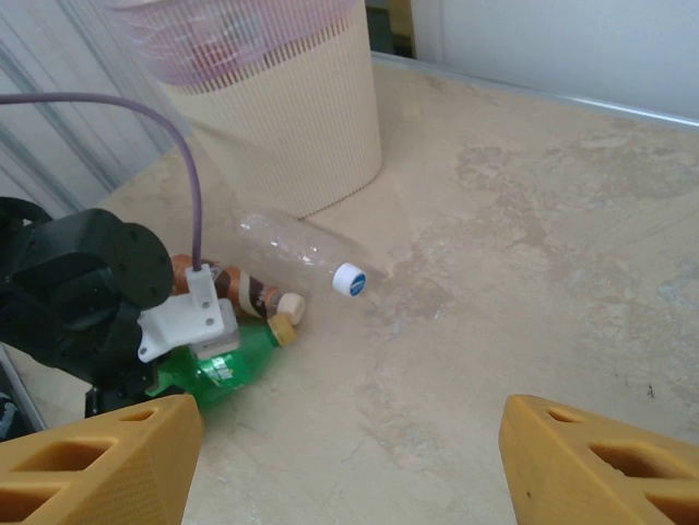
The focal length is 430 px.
i need the depth for the point at column 418, row 238
Round it. 19 in
How distant is the point at column 631, row 396 from the point at column 418, row 238? Round it. 10 in
Which is the far one, the point at column 631, row 396 or the point at column 105, row 452? the point at column 631, row 396
Range to the point at column 623, row 357? Round it. 14 in
Which of the point at column 101, row 467 or the point at column 221, row 403 is the shorter distance from the camera? the point at column 101, row 467
The point at column 375, row 63 — depth? Round it. 30 in
Let me check the distance from the point at column 375, row 63 to the point at column 105, row 452. Round it. 31 in
